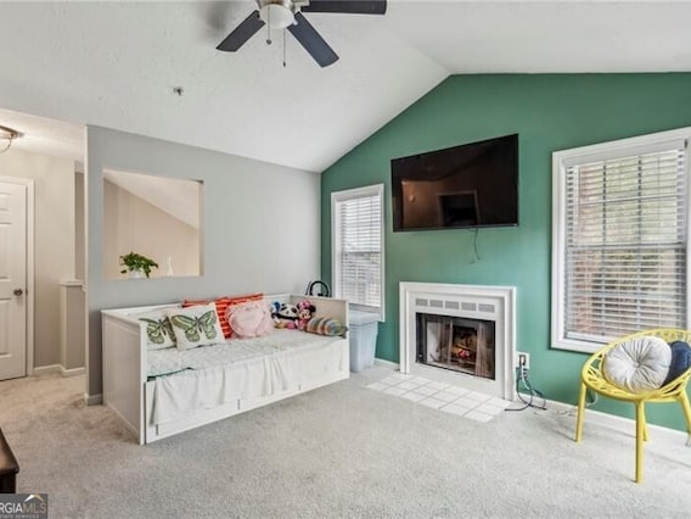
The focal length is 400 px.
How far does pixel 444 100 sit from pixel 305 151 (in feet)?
5.23

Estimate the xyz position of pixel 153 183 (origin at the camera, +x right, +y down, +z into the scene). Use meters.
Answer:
(-2.32, -0.92, 4.96)

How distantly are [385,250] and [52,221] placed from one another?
3511mm

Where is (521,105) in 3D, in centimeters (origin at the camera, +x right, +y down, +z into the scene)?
(147, -128, 329)

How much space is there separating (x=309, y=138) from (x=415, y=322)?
2.22m

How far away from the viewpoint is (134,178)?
4942 mm

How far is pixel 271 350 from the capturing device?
3.38m

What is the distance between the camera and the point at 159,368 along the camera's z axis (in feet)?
9.21

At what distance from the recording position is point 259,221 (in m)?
4.53

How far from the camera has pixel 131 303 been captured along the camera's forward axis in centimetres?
362

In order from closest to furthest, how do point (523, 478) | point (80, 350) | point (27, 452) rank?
point (523, 478) → point (27, 452) → point (80, 350)

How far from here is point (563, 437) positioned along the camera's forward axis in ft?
8.64

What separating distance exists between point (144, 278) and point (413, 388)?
8.68 ft

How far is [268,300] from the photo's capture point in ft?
14.6

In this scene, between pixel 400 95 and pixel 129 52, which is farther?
pixel 400 95

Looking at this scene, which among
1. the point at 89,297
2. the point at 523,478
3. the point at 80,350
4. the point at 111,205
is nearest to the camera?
the point at 523,478

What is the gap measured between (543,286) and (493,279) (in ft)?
1.41

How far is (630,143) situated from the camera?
2.70 m

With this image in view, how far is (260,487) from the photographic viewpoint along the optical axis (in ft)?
7.08

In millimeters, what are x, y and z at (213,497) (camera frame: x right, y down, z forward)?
(-673, 1218, 2082)

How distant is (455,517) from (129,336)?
2.34 m

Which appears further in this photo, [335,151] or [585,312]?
[335,151]
